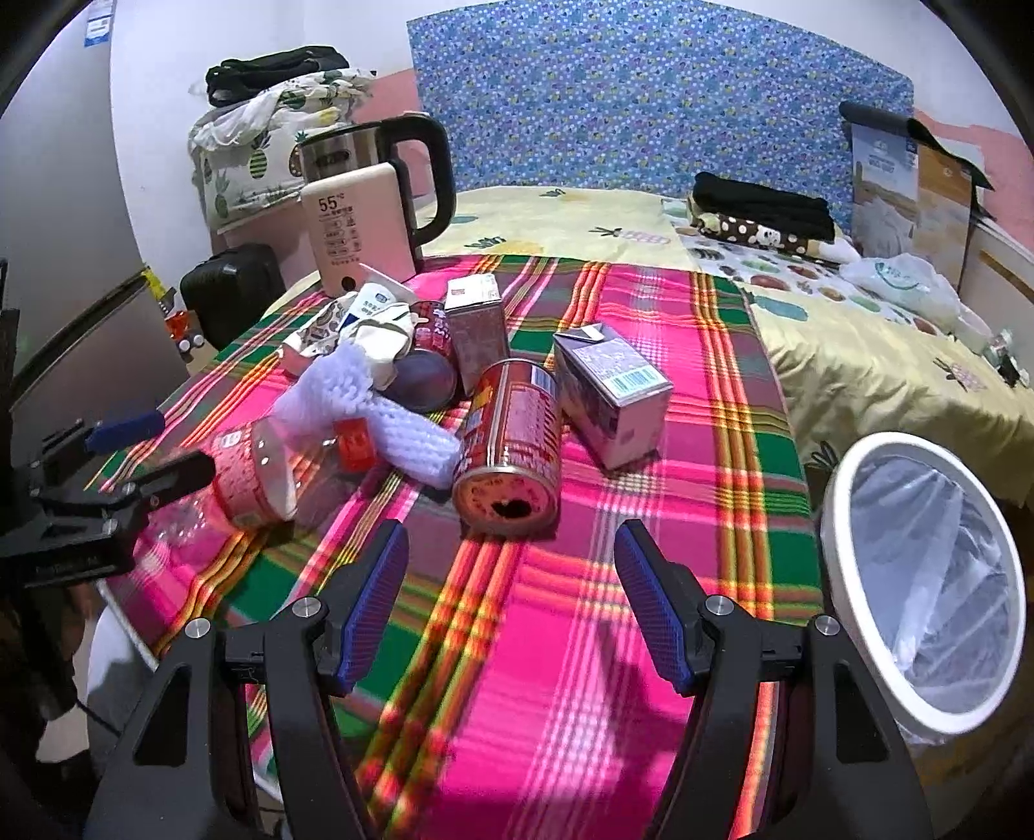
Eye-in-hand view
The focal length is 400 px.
the red can at column 508, row 470 measured width ... 45mm.
the red can at column 508, row 470 vs the kettle closest ... The red can.
distance the kettle at column 357, row 196 to the red can at column 508, row 470 ... 393mm.
